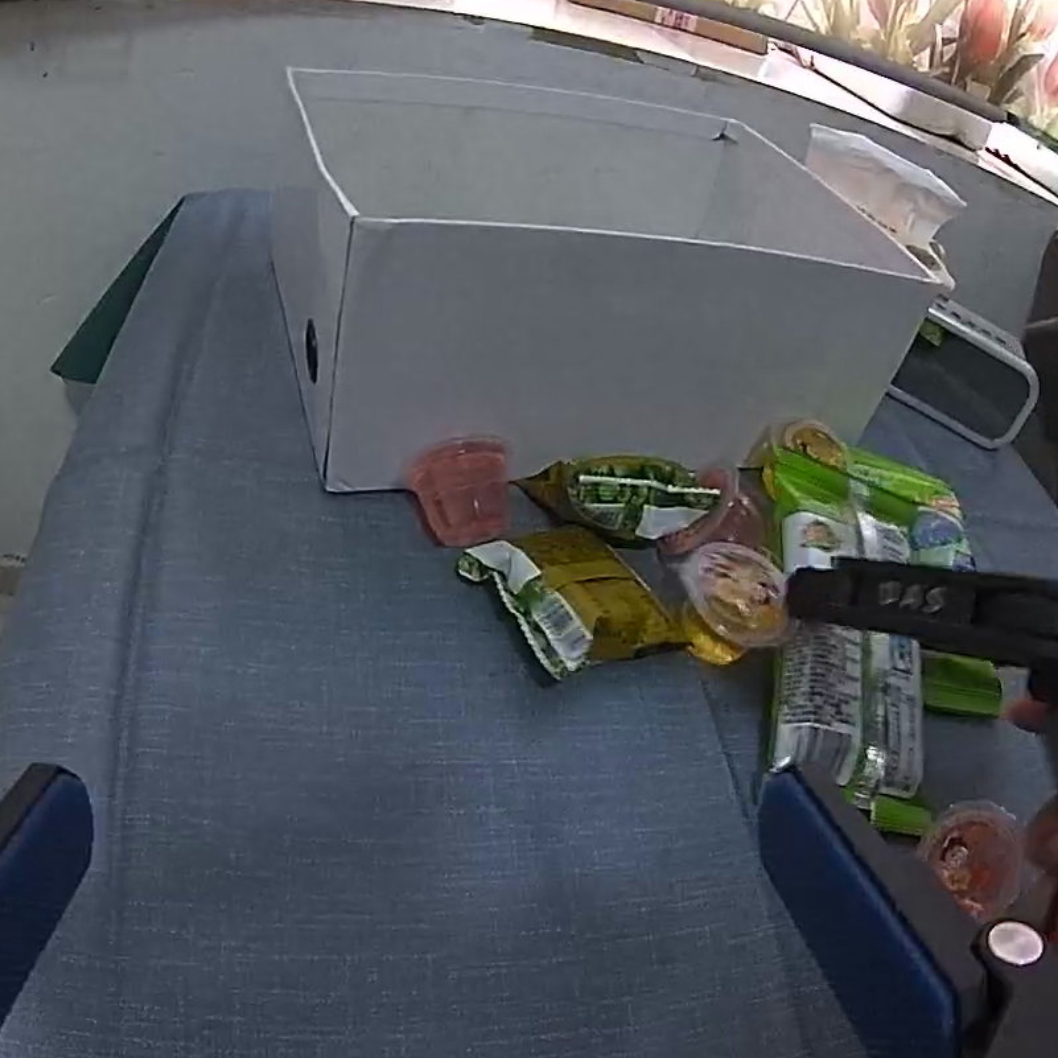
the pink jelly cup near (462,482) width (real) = 4 centimetres
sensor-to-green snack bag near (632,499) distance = 31 centimetres
